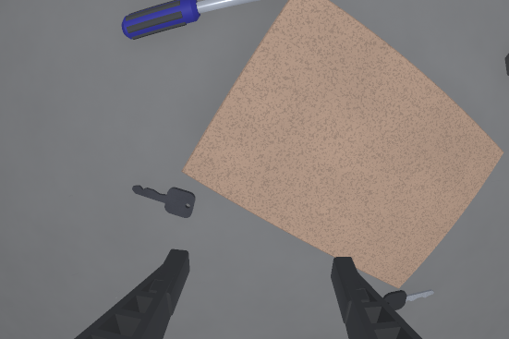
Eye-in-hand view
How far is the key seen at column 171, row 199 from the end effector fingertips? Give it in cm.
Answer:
11.4
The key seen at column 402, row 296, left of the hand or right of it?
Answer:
right
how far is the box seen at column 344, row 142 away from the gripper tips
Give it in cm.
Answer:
8.0
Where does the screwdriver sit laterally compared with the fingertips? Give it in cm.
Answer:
4.6 left
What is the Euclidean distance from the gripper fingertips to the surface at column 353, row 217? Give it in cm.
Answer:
6.8
